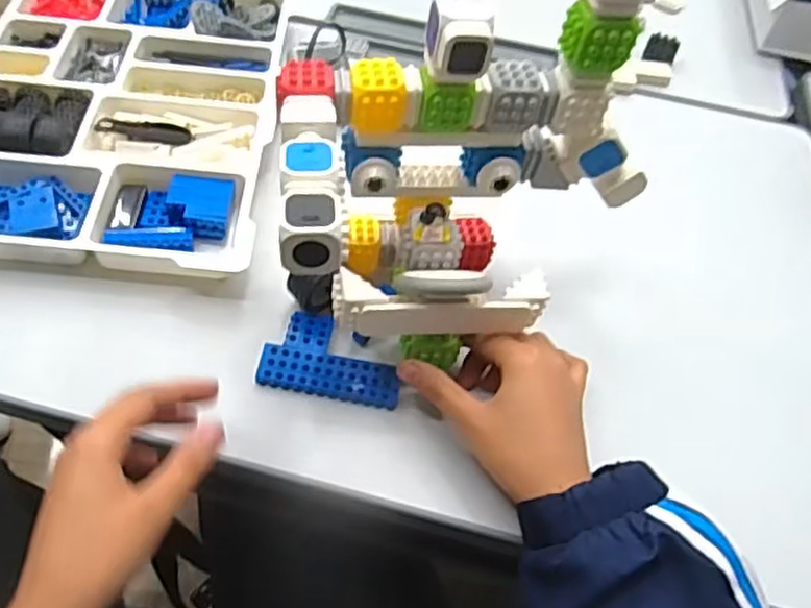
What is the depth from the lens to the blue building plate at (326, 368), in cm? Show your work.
Edge pixels: (259, 360), (401, 386)
Physical span across the line of sight ≈ 10.0 cm
Apparent span = sqrt((401 - 259)^2 + (386 - 360)^2) = 144 px
Focal length ≈ 710 px
Depth = focal length * physical span / apparent span = 710 * 10.0 / 144 = 49.3 cm
